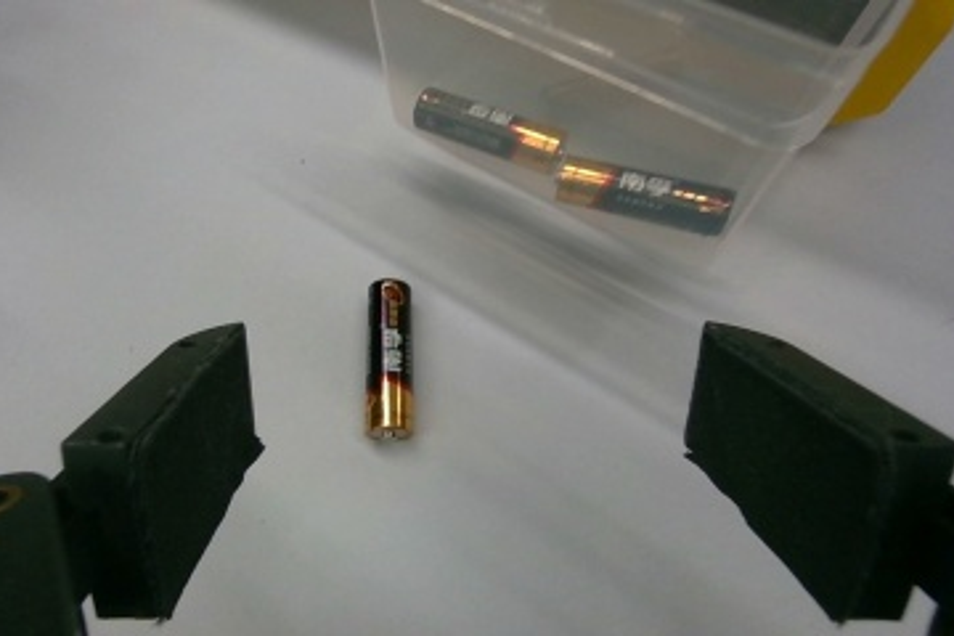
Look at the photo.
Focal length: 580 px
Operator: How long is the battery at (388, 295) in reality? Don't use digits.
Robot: Five centimetres.
